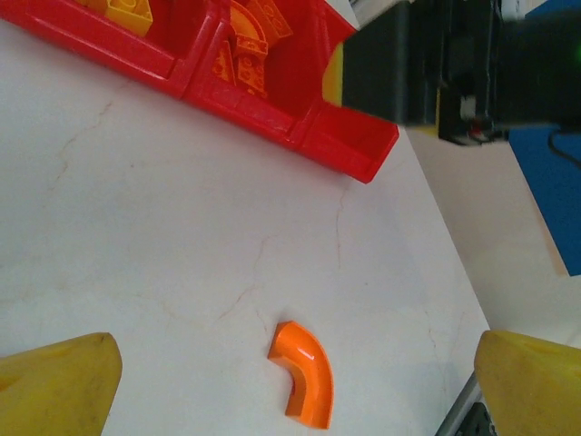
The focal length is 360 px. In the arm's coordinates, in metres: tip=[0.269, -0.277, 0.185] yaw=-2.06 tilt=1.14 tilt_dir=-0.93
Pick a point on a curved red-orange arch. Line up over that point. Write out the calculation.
Curved red-orange arch: pixel (295, 350)
Spot straight below the gripper: (97, 386)
Error right in the picture ≈ 0.139 m
Error up in the picture ≈ 0.032 m
Picture right, in the arm's axes = (cos(yaw), sin(yaw)) = (cos(-2.06), sin(-2.06)) = (-0.470, -0.883)
Picture up, in the arm's axes = (-sin(yaw), cos(yaw)) = (0.883, -0.470)
Move = error right × picture right + error up × picture up = 0.139 × (-0.470, -0.883) + 0.032 × (0.883, -0.470) = (-0.037, -0.138) m
New position = tip + move = (0.269, -0.277) + (-0.037, -0.138) = (0.232, -0.415) m
Distance to move = √((-0.037)² + (-0.138)²) = 0.143 m
Lined up to begin with (within 0.02 m)? 0.143 ≥ 0.02, so no
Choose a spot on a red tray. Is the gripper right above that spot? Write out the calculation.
Red tray: pixel (170, 59)
Spot straight below the gripper: (97, 386)
Error right in the picture ≈ -0.018 m, after correcting for the viewing angle (in raw pixels, the point is right of the landing spot)
Error up in the picture ≈ 0.217 m
Picture right, in the arm's axes = (cos(yaw), sin(yaw)) = (cos(-2.06), sin(-2.06)) = (-0.470, -0.883)
Picture up, in the arm's axes = (-sin(yaw), cos(yaw)) = (0.883, -0.470)
Move = error right × picture right + error up × picture up = -0.018 × (-0.470, -0.883) + 0.217 × (0.883, -0.470) = (0.200, -0.086) m
New position = tip + move = (0.269, -0.277) + (0.200, -0.086) = (0.469, -0.363) m
Distance to move = √(0.200² + (-0.086)²) = 0.218 m
Lined up (within 0.02 m)? 0.218 ≥ 0.02, so no
